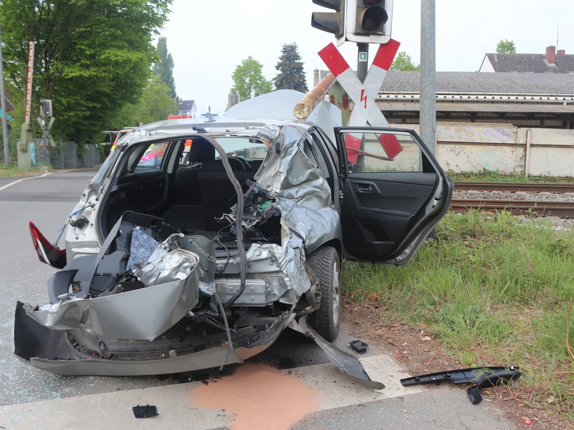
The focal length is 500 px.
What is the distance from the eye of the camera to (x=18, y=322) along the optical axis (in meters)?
3.64

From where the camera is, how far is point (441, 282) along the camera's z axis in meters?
5.04

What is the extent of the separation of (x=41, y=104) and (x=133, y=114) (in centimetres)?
2150

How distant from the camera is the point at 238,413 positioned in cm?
323

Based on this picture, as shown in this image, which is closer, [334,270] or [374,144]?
[334,270]

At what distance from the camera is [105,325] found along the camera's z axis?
2956mm

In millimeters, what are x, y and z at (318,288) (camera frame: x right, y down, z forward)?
(239, 562, 3807)

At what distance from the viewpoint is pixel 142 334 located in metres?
2.90

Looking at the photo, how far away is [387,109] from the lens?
76.2ft

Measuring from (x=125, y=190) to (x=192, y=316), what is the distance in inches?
90.7

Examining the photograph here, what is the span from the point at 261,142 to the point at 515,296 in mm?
3010

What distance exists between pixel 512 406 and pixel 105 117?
102ft

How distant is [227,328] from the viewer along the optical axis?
10.1ft

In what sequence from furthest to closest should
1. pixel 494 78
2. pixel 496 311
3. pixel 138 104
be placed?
pixel 138 104 > pixel 494 78 > pixel 496 311

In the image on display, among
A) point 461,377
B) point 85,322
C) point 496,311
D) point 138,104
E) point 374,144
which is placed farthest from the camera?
point 138,104

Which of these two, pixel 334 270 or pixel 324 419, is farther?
pixel 334 270

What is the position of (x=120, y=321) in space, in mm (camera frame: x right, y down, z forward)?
(-978, 626, 2915)

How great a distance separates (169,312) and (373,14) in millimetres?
4490

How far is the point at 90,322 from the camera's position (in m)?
3.01

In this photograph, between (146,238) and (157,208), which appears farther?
(157,208)

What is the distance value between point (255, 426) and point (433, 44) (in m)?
5.16

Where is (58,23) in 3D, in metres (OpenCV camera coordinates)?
(-11.06, -9.29, 24.09)

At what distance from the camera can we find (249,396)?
11.3 ft
